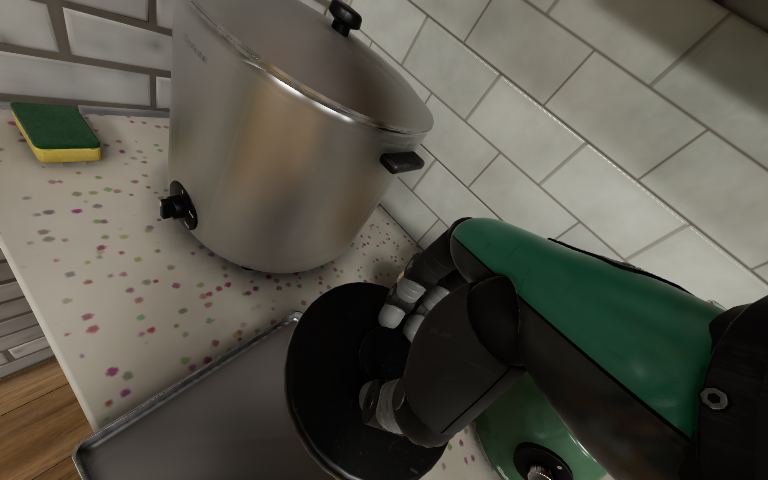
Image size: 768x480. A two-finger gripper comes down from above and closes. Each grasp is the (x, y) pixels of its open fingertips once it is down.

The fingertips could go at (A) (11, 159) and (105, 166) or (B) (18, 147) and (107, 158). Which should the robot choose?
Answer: B

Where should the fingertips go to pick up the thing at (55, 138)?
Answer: [[11, 137], [101, 142]]

